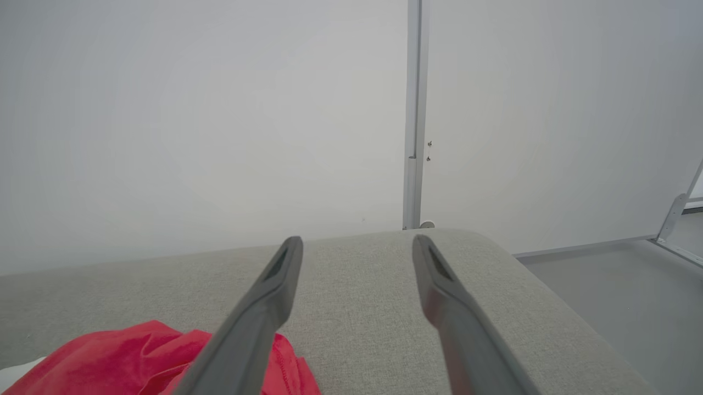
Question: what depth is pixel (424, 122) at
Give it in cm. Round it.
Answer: 69 centimetres

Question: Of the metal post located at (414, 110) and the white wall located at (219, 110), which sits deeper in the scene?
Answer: the metal post

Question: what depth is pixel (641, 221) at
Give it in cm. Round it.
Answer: 101 centimetres

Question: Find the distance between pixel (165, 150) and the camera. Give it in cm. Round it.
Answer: 56 centimetres

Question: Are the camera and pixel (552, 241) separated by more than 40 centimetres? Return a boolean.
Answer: true

